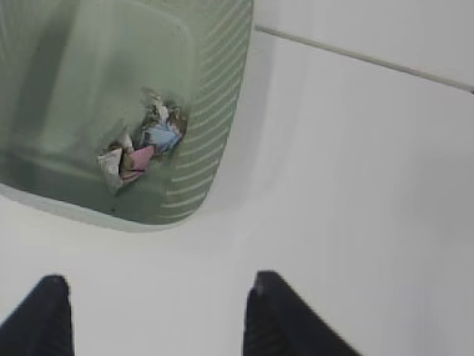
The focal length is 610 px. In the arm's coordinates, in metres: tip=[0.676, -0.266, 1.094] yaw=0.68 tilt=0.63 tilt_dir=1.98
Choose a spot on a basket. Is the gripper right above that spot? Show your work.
Basket: at (111, 61)
Spot straight below the gripper: (62, 277)
Offset right in the image ≈ 0.035 m
Offset up in the image ≈ 0.161 m
Image right, in the arm's axes = (cos(yaw), sin(yaw)) = (cos(0.68), sin(0.68)) = (0.778, 0.629)
Image up, in the arm's axes = (-sin(yaw), cos(yaw)) = (-0.629, 0.778)
Move = offset right × image right + offset up × image up = 0.035 × (0.778, 0.629) + 0.161 × (-0.629, 0.778) = (-0.074, 0.147) m
New position = tip + move = (0.676, -0.266) + (-0.074, 0.147) = (0.602, -0.119) m
Distance to move = √((-0.074)² + 0.147²) = 0.165 m
Lined up (within 0.02 m)? 0.165 ≥ 0.02, so no
